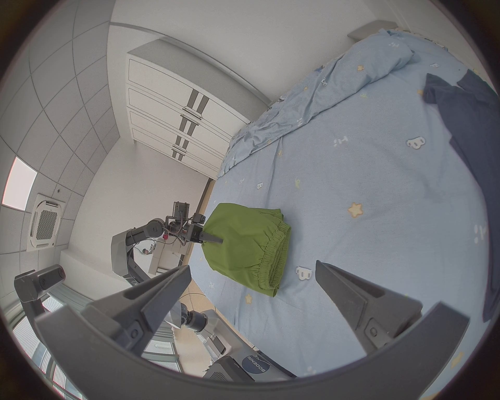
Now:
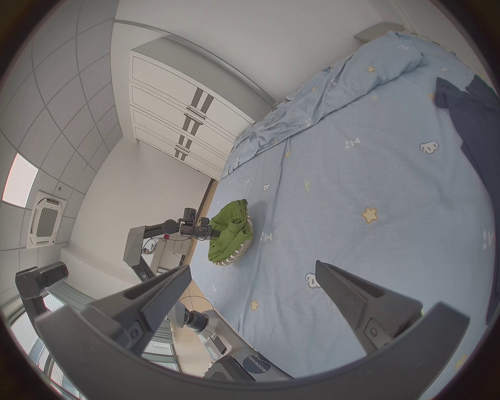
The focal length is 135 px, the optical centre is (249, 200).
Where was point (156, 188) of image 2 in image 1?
[154, 188]
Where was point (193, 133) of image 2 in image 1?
[189, 134]
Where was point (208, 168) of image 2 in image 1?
[205, 168]
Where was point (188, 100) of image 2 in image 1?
[184, 102]
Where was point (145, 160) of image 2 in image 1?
[143, 160]
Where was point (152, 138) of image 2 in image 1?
[149, 139]
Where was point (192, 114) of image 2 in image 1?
[188, 115]
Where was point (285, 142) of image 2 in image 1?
[278, 141]
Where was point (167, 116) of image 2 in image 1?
[163, 117]
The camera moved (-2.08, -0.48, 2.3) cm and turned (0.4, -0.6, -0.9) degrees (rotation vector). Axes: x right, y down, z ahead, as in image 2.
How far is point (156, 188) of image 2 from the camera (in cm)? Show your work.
Same point in image 1: (154, 188)
Lens distortion: too large to triangulate
Depth ≈ 288.3 cm
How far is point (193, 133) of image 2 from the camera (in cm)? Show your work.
Same point in image 1: (189, 134)
Lens distortion: too large to triangulate
Depth ≈ 157.3 cm
